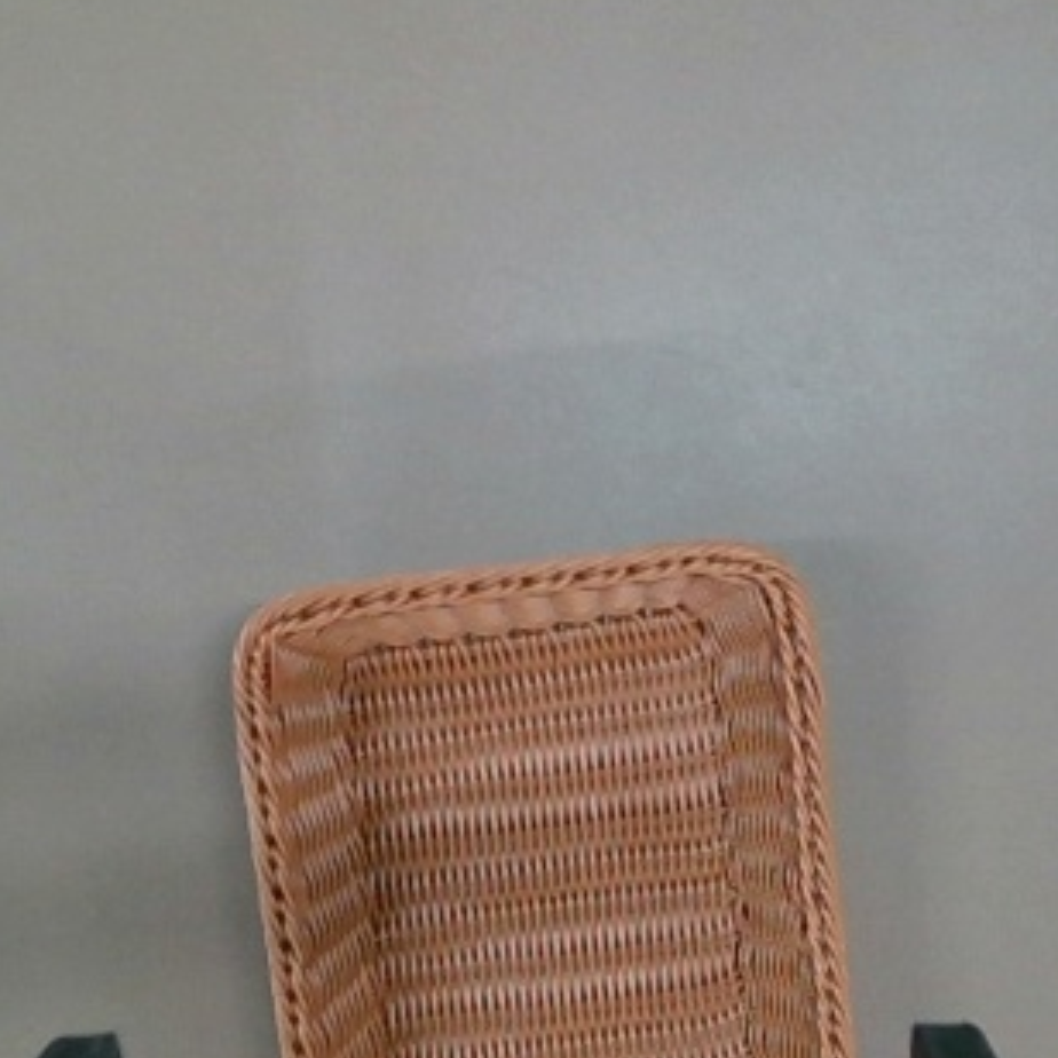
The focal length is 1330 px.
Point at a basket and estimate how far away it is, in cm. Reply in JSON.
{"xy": [537, 784], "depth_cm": 61.6}
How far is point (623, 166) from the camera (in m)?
0.603
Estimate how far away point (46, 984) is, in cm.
61.9
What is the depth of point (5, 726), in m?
0.611
